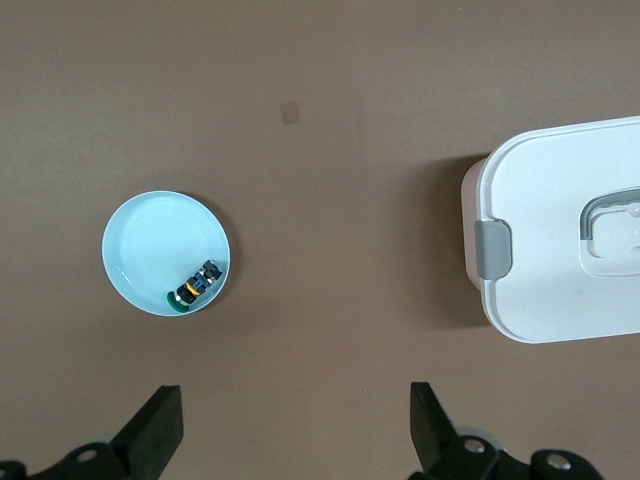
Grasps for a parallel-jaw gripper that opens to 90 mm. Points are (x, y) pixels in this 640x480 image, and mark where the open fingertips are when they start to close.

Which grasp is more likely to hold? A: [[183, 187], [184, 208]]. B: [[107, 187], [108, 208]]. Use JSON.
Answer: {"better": "A", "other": "misses"}

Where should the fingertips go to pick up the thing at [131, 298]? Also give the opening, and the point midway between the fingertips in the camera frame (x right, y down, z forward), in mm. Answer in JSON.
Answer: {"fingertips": [[181, 276], [201, 313]], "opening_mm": 64, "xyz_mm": [-195, 75, 574]}

